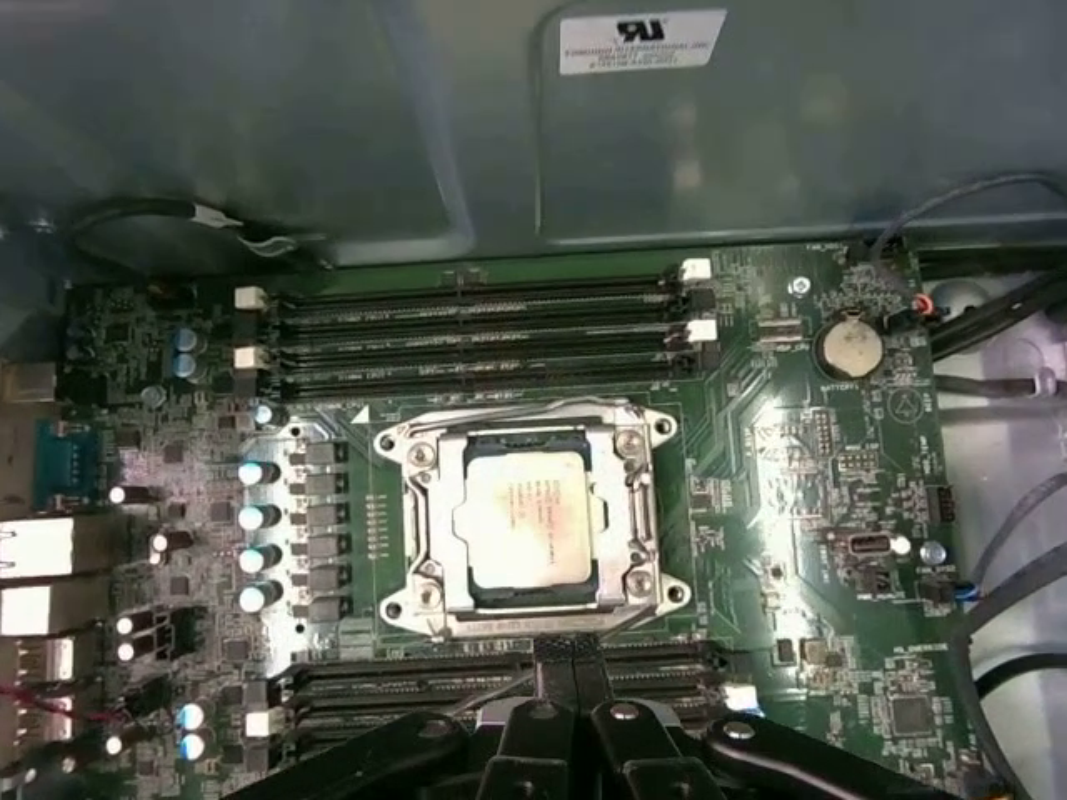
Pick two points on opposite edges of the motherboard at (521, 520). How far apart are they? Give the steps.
Real span ≈ 28.1 cm
Endpoints: (66, 526), (953, 516)
Apparent span = sqrt((953 - 66)^2 + (526 - 516)^2) = 887 px
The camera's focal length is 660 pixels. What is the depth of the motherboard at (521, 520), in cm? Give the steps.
Depth = focal length * real span / apparent span = 660 * 28.1 / 887 = 20.9 cm
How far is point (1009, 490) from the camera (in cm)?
23.6
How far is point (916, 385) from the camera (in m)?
0.228
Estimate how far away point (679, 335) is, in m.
0.222
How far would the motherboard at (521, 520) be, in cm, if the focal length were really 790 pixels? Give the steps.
Depth = focal length * real span / apparent span = 790 * 28.1 / 887 = 25.0 cm
